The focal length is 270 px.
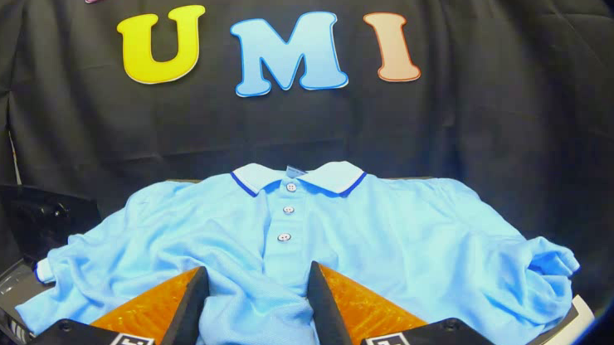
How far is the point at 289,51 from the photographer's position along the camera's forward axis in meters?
0.77

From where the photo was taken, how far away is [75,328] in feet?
0.17

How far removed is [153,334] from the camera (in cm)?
7.1

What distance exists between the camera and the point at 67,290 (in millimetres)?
104

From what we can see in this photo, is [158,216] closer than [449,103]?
Yes

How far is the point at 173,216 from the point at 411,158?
2.757 ft

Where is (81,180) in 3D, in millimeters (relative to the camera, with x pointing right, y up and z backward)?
(-765, -35, -698)

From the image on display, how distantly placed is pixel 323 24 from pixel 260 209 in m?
0.78

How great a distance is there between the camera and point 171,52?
72.0 cm

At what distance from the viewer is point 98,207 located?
28.7cm

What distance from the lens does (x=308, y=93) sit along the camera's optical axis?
0.81 metres

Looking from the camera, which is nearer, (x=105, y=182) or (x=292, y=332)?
(x=292, y=332)

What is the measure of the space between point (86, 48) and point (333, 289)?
106.4 centimetres

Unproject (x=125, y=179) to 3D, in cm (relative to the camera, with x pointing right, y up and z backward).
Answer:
(-60.3, -3.0, -76.6)

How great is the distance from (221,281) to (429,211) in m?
0.18

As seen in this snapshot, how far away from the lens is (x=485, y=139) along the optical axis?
763 mm

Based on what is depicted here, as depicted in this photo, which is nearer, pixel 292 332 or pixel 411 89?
pixel 292 332
